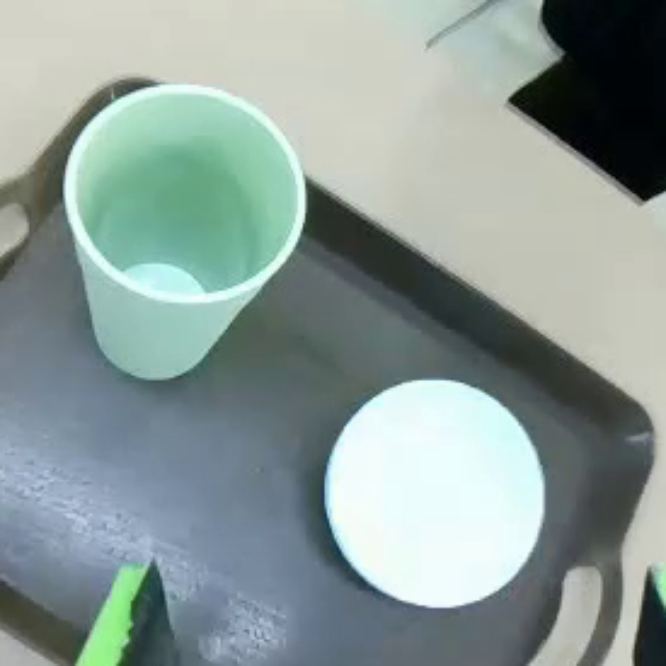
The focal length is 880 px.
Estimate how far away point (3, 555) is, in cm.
40.1
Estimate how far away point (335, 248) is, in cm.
50.0
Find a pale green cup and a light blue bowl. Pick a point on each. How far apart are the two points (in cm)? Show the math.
Pale green cup: pixel (185, 228), depth ≈ 41.8 cm
Light blue bowl: pixel (432, 492), depth ≈ 43.2 cm
Offset in the image plane ≈ 17.7 cm
Depth offset = 43.2 - 41.8 = 1.4 cm
Distance = √(offset in the image plane² + depth offset²) = √(17.7² + 1.4²) = 17.8 cm
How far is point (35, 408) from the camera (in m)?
0.423
